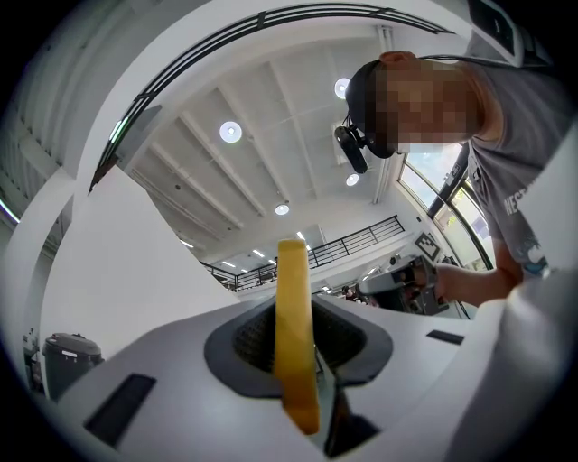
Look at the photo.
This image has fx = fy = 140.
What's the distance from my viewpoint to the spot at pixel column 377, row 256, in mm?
Maybe 4514 mm.

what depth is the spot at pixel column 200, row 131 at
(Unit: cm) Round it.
Depth: 338 cm.

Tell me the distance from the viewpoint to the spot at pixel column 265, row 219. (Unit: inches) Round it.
It's about 290 in away.

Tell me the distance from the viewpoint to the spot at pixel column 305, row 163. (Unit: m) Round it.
About 5.21 m from the camera.

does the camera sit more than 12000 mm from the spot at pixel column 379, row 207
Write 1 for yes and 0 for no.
0

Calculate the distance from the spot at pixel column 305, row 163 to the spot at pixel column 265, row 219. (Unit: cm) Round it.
It's about 361 cm.

